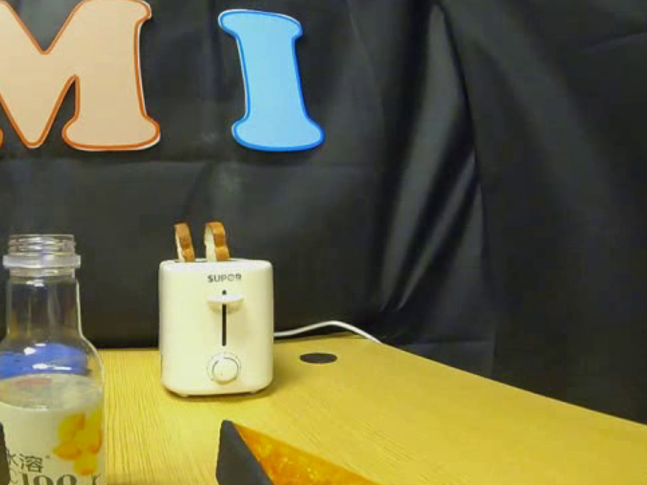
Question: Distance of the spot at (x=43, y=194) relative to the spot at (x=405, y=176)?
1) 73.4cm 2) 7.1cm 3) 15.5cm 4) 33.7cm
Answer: 1

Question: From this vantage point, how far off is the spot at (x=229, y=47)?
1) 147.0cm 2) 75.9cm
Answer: 2

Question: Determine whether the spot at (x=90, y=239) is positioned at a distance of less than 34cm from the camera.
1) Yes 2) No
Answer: 2

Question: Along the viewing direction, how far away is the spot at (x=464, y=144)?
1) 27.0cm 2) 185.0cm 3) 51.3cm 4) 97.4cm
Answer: 4

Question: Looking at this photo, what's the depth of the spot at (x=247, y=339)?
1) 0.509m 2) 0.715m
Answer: 1

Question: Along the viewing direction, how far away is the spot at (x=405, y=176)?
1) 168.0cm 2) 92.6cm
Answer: 2

